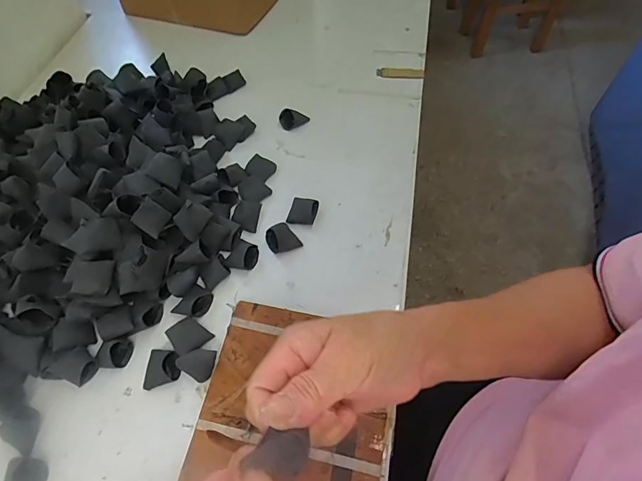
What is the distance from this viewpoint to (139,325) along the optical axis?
0.427 meters

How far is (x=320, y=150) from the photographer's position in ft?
1.981

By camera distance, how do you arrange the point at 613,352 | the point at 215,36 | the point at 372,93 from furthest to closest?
the point at 215,36
the point at 372,93
the point at 613,352

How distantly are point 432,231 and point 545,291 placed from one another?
1.102 metres

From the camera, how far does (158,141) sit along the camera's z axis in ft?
1.807

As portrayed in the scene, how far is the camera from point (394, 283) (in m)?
0.480

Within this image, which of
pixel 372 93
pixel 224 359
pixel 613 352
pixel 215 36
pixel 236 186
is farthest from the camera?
pixel 215 36

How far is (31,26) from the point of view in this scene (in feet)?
2.350

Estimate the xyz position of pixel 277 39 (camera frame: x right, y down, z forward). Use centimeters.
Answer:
(-8.3, -37.5, 76.0)

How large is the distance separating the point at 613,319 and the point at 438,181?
122.6 cm

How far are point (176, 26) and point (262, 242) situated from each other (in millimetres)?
534

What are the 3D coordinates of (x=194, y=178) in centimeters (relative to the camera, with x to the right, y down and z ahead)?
(-17.3, -8.5, 54.3)

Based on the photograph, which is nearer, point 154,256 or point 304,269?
point 154,256

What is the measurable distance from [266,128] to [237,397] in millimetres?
398

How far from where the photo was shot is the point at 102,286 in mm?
409

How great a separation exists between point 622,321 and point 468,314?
11.4 cm

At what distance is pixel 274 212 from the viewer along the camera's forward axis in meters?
0.531

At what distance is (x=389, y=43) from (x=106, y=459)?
0.734m

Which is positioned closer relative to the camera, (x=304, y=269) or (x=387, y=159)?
(x=304, y=269)

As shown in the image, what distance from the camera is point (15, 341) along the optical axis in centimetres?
41.2

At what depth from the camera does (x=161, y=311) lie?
45.6 cm

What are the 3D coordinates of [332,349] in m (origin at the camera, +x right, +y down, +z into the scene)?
(0.005, 0.058, 0.215)
